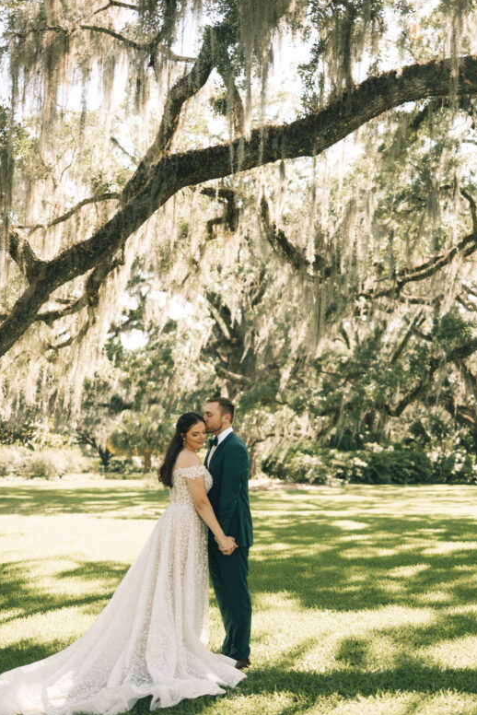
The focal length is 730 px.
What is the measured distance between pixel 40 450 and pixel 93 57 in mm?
15067

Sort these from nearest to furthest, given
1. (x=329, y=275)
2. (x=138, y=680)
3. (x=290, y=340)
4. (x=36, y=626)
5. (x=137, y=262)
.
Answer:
1. (x=138, y=680)
2. (x=36, y=626)
3. (x=329, y=275)
4. (x=137, y=262)
5. (x=290, y=340)

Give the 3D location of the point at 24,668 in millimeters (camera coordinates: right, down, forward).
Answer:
(-1129, 1639, 3777)

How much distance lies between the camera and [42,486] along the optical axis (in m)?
16.0

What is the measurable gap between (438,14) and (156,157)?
375 cm

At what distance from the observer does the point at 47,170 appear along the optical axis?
302 inches

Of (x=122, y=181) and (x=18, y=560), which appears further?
(x=122, y=181)

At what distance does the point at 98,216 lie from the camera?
8.19 metres

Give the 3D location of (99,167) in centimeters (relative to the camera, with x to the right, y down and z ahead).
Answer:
(-175, -239, 921)

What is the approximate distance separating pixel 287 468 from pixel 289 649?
1389 centimetres

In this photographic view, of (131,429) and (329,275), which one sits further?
(131,429)

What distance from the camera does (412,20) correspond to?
23.9ft

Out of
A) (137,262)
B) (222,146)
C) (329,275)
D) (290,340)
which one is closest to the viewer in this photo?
(222,146)

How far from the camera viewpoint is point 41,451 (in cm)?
1950

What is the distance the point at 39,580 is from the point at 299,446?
1233 centimetres

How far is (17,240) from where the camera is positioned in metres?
6.60

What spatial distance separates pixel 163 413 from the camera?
667 inches

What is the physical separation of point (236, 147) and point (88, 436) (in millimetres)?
21813

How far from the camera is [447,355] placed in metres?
13.6

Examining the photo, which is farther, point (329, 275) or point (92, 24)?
point (329, 275)

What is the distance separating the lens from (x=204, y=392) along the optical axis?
72.5 ft

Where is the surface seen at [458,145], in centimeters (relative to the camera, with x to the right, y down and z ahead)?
(298, -287, 993)

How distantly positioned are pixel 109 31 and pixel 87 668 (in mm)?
5016
